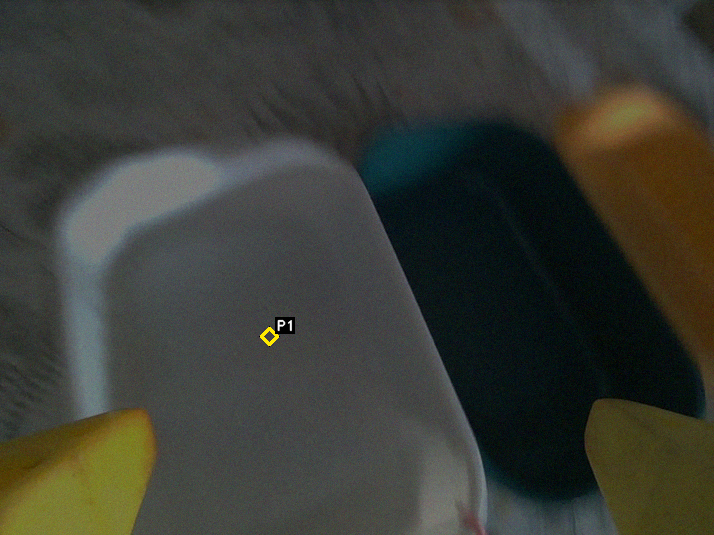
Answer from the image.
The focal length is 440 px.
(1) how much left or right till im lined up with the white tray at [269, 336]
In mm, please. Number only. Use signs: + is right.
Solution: -59
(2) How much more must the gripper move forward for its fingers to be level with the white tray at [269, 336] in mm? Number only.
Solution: 156
